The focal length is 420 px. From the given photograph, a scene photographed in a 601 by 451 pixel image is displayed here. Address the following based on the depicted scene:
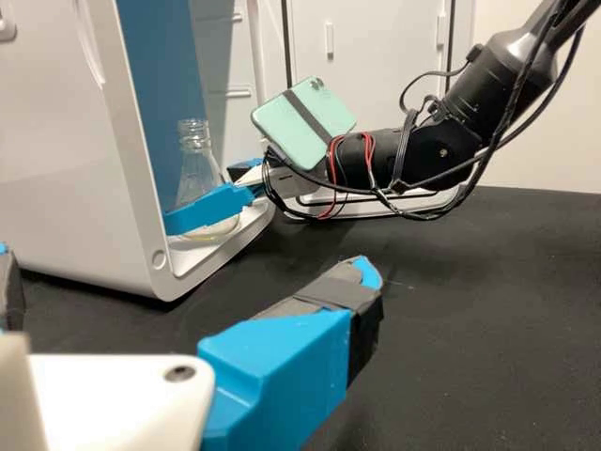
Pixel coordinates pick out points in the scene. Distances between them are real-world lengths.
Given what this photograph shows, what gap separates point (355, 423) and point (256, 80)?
1.333 ft

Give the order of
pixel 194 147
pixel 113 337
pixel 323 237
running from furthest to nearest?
pixel 323 237 > pixel 194 147 > pixel 113 337

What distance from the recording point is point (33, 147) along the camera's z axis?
37.7 centimetres

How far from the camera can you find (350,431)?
0.903 ft

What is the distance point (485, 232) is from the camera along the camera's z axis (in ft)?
1.746

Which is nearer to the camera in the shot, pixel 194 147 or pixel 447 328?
pixel 447 328

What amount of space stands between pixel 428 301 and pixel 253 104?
1.044 feet

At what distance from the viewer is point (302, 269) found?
0.474 meters

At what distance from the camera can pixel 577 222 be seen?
54.3 centimetres

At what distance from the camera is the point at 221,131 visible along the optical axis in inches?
22.07

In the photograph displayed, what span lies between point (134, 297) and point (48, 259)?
96 millimetres

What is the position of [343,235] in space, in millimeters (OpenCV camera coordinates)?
(59, 11, 551)

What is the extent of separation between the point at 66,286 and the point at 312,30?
1.346 ft

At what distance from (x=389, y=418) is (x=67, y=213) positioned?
33.0cm

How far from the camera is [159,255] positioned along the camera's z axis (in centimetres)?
39.0

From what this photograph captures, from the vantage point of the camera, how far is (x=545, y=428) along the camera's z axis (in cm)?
26.8

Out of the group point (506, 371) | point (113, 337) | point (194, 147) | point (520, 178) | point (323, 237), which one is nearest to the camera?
point (506, 371)

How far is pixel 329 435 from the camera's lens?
0.896 ft

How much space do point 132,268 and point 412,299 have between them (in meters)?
0.265

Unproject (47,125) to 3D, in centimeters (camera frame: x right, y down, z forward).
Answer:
(-21.1, -8.5, 35.9)

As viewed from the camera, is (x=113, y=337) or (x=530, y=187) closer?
(x=113, y=337)

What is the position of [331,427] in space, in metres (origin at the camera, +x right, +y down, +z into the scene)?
(0.021, 0.132, 0.278)

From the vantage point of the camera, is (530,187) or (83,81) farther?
(530,187)
